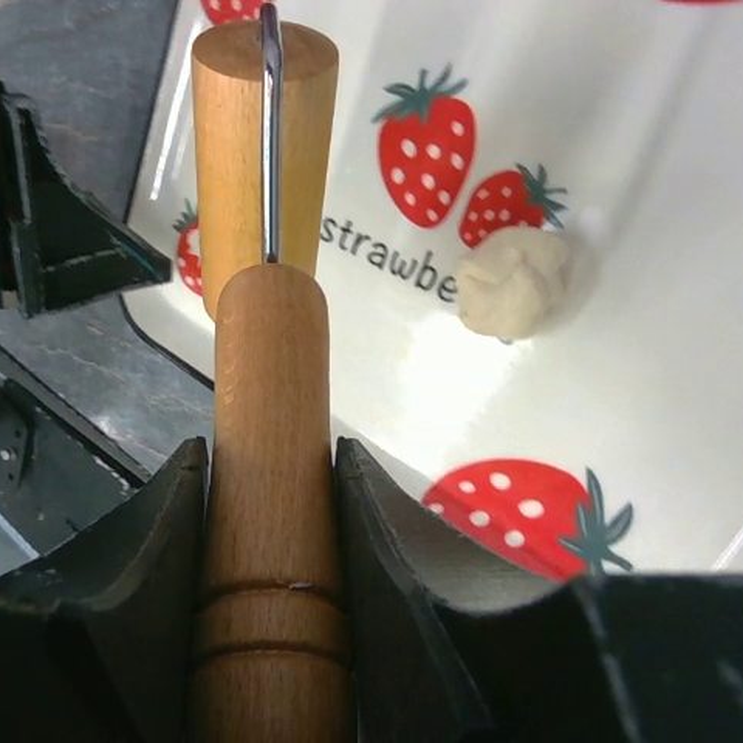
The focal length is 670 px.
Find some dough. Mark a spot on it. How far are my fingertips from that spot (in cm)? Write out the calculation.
Where the fingertips would meet: pixel (274, 451), depth: about 14.9 cm
Dough: pixel (513, 282), depth: about 24.2 cm
Forward = object depth - fingertip depth = 24.2 - 14.9 = 9.3 cm
Right of the fingertips: about 8.6 cm
Down from the fingertips: about -5.0 cm
Total distance = sqrt(forward^2 + right^2 + down^2) = sqrt(9.3^2 + 8.6^2 + (-5.0)^2) = 13.6 cm
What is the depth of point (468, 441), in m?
0.293
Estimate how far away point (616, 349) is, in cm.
25.1
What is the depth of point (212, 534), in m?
0.121
